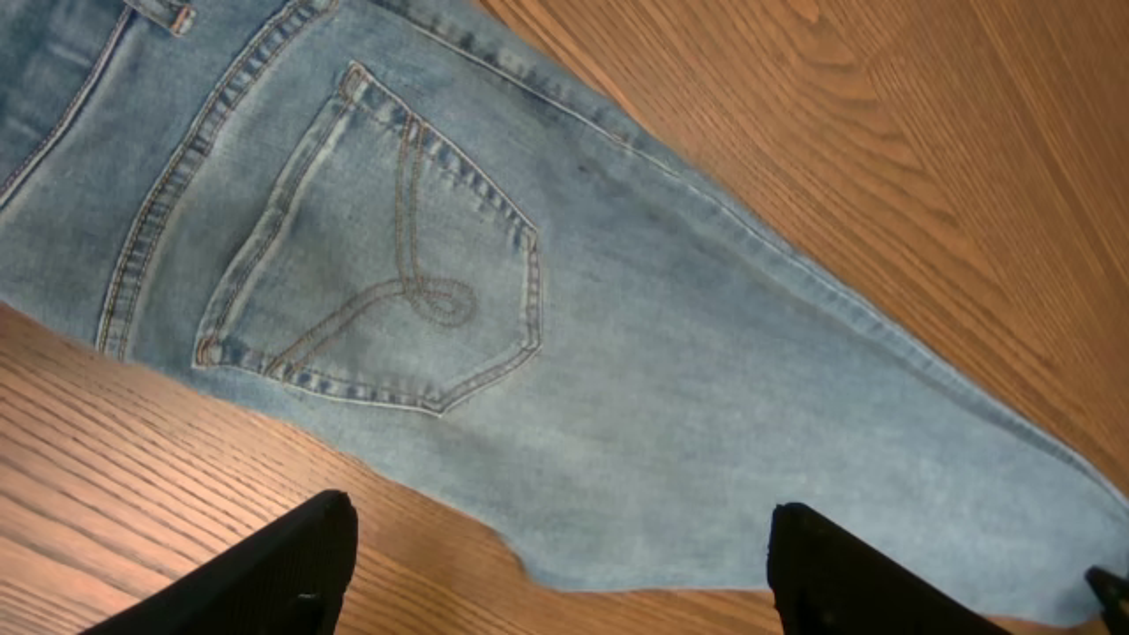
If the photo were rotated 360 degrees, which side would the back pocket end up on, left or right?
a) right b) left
b
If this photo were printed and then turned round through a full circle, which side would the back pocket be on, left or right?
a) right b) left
b
